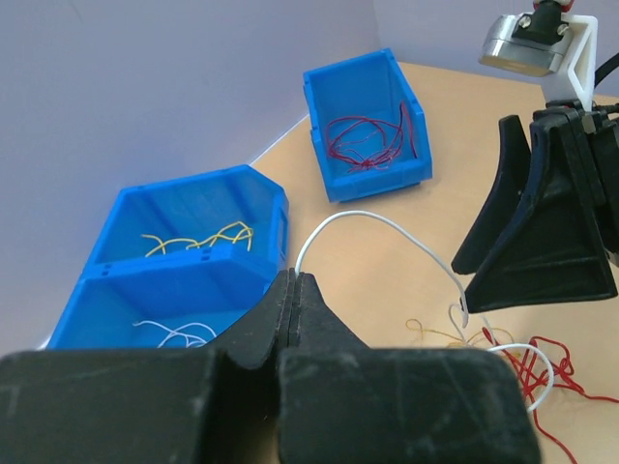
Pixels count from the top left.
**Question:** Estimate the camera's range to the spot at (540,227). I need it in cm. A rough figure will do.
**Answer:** The camera is 20cm from the spot at (540,227).

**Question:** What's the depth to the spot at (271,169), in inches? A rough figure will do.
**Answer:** It's 27in away.

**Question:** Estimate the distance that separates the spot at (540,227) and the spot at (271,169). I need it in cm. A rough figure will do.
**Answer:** roughly 53cm

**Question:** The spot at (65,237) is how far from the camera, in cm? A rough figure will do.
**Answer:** Close to 53cm.

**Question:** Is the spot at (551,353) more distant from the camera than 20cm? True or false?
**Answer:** true

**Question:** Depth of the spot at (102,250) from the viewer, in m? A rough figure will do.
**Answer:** I'd say 0.49m.

